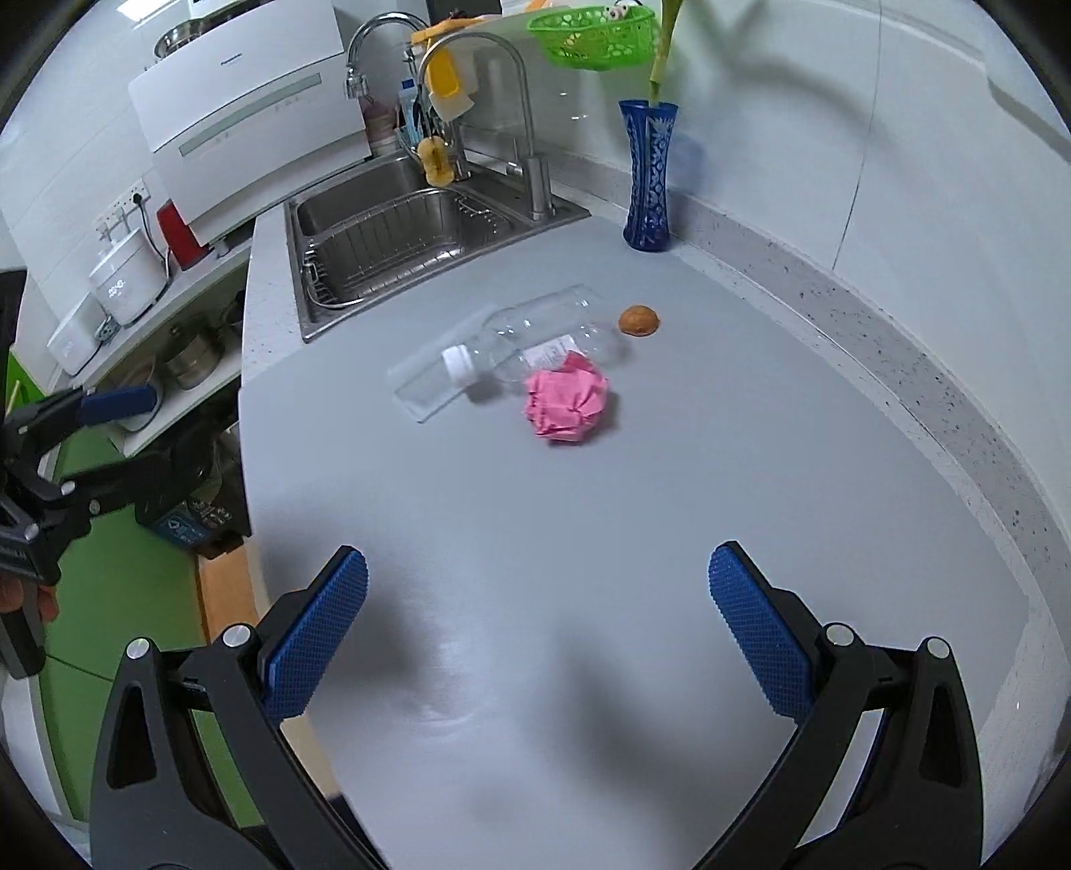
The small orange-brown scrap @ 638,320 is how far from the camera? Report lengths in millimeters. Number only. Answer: 343
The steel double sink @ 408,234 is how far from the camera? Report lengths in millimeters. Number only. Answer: 691
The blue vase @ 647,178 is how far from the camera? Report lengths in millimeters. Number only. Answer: 361
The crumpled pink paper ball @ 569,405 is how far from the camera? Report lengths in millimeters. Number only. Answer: 273
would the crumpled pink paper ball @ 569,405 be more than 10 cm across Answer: No.
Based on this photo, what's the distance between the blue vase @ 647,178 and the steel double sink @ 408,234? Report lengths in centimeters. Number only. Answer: 49.9
